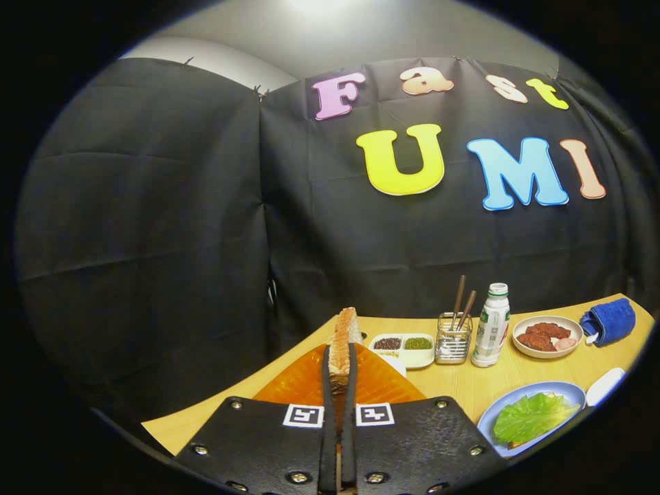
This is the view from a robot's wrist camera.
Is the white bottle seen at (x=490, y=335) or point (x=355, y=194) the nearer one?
The white bottle seen at (x=490, y=335) is nearer the lens.
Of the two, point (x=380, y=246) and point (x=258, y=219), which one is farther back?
Point (x=258, y=219) is more distant.
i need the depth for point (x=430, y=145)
The depth is 687 millimeters.
